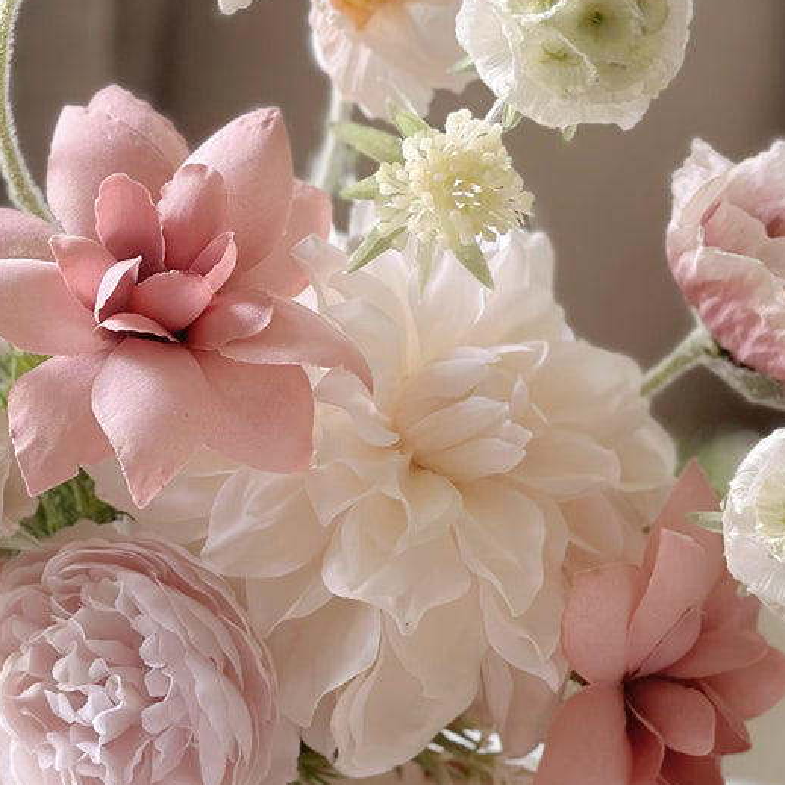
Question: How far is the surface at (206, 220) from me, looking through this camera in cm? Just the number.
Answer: 68.7

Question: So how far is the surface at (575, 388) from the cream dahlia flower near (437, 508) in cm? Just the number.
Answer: 5.4

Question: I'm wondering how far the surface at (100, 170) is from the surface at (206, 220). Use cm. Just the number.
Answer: 2.7

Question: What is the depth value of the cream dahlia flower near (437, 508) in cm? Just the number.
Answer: 68.4

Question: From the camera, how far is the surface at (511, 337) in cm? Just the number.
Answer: 72.5

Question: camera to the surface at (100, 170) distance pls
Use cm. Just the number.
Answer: 69.7

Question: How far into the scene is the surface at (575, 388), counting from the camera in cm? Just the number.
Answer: 72.1

